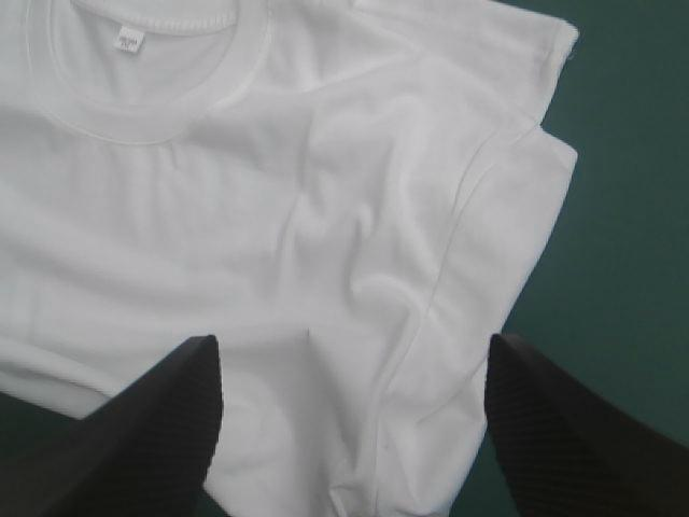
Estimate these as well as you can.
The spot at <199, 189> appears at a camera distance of 13in.
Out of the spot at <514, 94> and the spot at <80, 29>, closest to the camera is the spot at <514, 94>.
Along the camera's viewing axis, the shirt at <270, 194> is 12in out.
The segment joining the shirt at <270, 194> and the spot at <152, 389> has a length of 9in.
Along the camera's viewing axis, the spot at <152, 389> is 4in out.
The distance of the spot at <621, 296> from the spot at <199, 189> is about 9in.
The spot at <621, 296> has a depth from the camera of 11in.
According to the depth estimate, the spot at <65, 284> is 13in from the camera.
